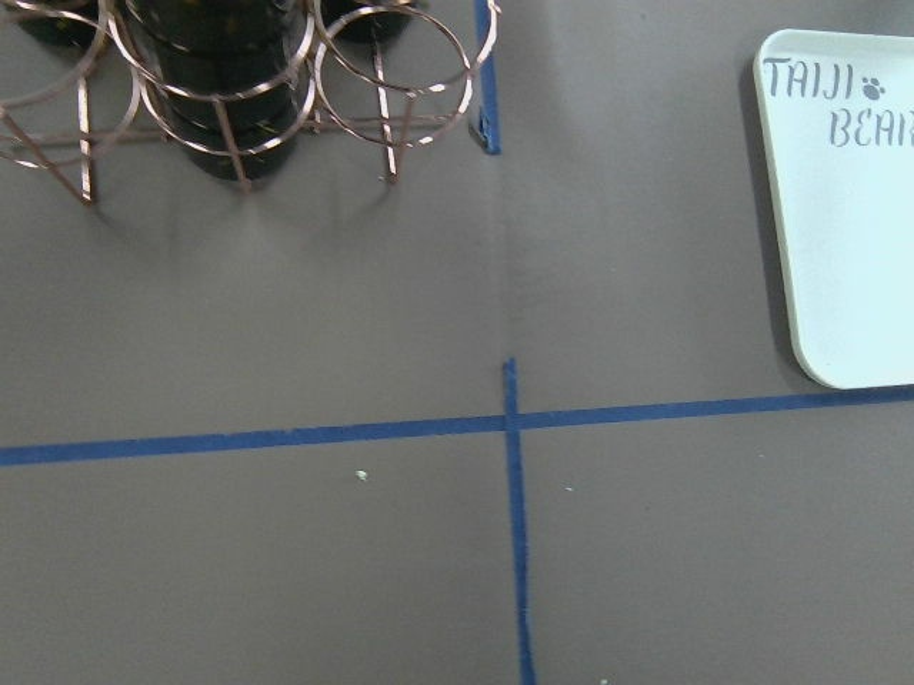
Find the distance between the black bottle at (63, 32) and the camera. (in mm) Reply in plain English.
In camera coordinates, the black bottle at (63, 32) has a depth of 374 millimetres.

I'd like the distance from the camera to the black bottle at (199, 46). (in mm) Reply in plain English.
The black bottle at (199, 46) has a depth from the camera of 277 millimetres.

